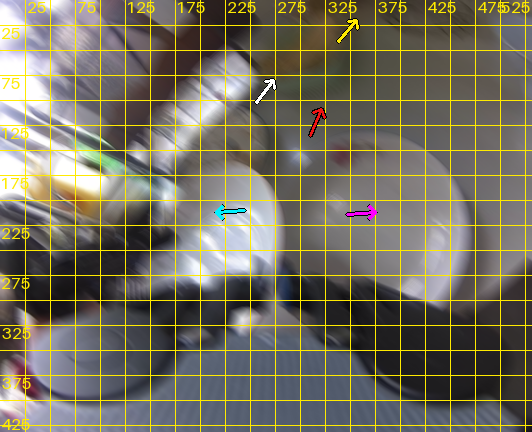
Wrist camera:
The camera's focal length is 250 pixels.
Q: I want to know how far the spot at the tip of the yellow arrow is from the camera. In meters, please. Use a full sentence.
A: The spot at the tip of the yellow arrow appears at a camera distance of 0.344 meters.
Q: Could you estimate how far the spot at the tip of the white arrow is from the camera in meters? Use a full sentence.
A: In this image, the depth of the spot at the tip of the white arrow is roughly 0.308 meters.
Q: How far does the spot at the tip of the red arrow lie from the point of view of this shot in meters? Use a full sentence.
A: The spot at the tip of the red arrow lies at roughly 0.327 meters from the camera.
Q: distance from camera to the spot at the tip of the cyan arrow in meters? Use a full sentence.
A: From the viewpoint of this photo, the spot at the tip of the cyan arrow is 0.199 meters away.
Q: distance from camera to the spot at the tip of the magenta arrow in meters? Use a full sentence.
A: The spot at the tip of the magenta arrow has a depth from the camera of 0.236 meters.
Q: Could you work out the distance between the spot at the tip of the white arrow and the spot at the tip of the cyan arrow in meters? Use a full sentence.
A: The distance from the spot at the tip of the white arrow to the spot at the tip of the cyan arrow is 0.213 meters.
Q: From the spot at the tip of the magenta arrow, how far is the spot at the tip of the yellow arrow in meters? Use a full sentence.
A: The straight-line distance between the spot at the tip of the magenta arrow and the spot at the tip of the yellow arrow is 0.371 meters.
